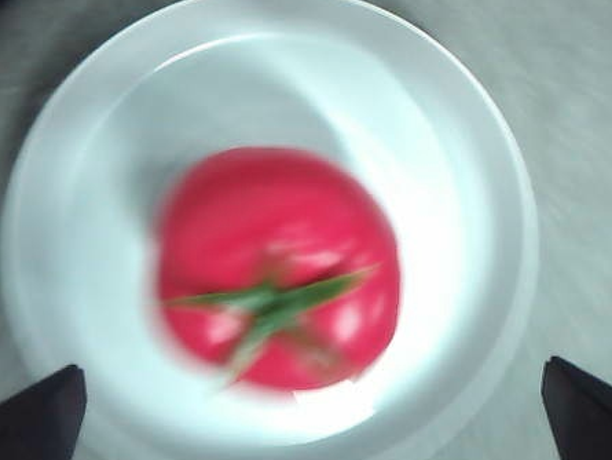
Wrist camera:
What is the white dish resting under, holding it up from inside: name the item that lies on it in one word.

Tomato

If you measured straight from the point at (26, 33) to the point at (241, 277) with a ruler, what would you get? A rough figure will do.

~0.12 m

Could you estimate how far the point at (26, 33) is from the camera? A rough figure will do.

~0.22 m

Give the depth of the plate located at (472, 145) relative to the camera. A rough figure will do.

~0.24 m

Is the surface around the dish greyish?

Yes, the surface around the dish is greyish.

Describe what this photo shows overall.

A red tomato with a green stem sits in a round white dish on a grey surface. The picture is blurry, and dark gripper tips show at the lower left and lower right edges.

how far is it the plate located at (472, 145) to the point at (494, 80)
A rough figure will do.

~0.03 m

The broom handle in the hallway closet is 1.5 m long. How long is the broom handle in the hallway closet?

The broom handle is 1.5 m long.

